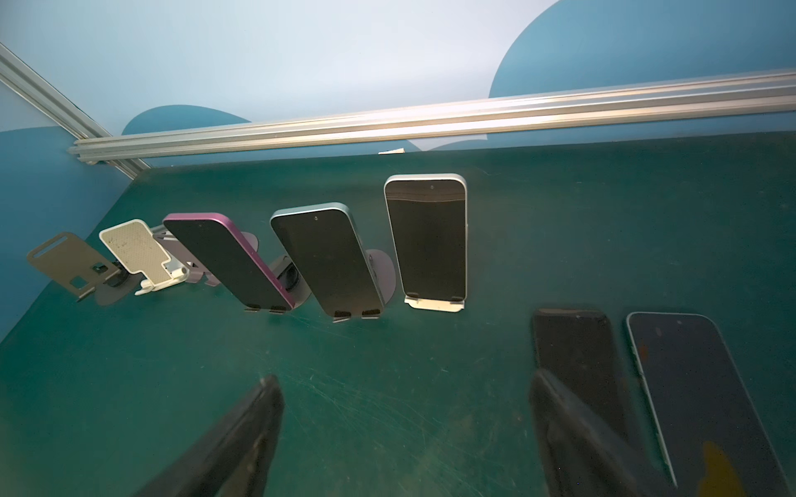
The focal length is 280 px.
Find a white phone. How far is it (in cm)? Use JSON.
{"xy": [427, 199], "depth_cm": 23.8}
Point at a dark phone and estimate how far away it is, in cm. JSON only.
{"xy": [714, 440], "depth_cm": 22.1}
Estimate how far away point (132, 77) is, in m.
0.468
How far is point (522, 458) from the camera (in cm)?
24.3
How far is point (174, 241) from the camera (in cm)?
34.9
